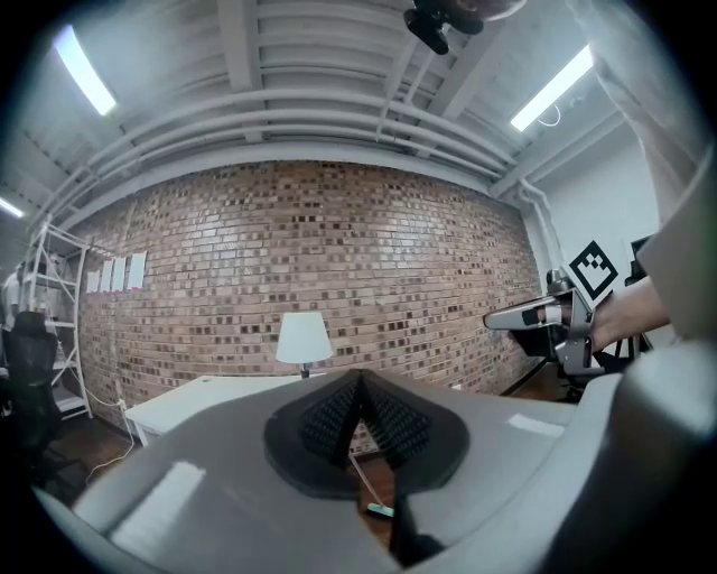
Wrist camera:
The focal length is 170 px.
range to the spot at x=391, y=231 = 124.8 cm.
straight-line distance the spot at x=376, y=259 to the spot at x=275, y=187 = 95.7 cm.
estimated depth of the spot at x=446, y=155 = 133.1 cm.
